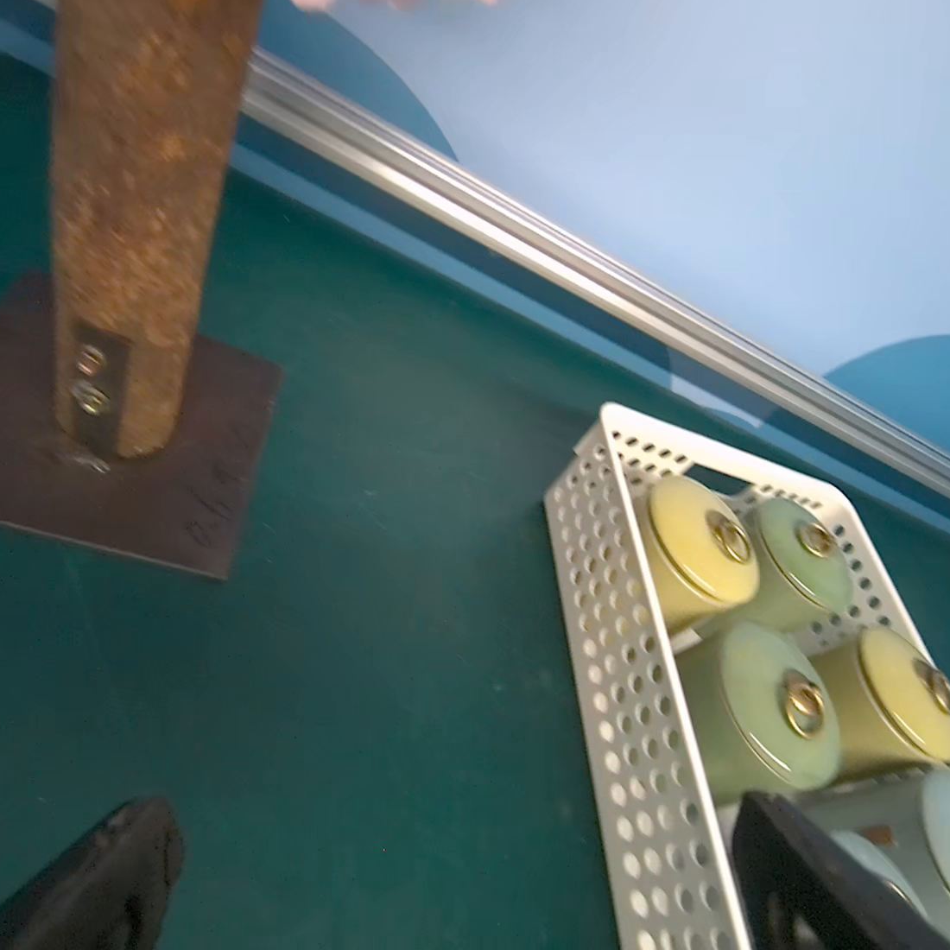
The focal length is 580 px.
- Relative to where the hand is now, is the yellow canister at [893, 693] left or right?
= right
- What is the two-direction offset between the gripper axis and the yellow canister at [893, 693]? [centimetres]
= 25 right; 17 down
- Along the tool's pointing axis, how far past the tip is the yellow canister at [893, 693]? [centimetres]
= 18
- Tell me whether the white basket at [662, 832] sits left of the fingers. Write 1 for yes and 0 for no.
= 0
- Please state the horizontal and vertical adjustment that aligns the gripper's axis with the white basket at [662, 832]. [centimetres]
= 9 right; 17 down
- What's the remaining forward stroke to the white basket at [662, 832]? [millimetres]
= 102
